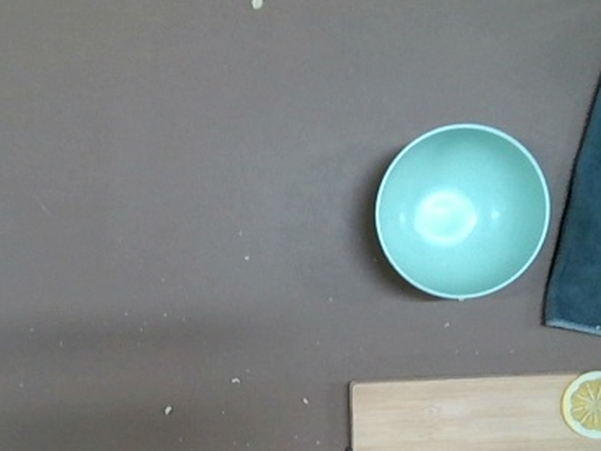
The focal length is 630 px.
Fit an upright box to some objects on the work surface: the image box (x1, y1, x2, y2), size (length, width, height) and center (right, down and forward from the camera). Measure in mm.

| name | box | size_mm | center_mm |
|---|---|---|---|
| turquoise bowl | [376, 124, 550, 299] | [132, 127, 48] | [125, -8, 536] |

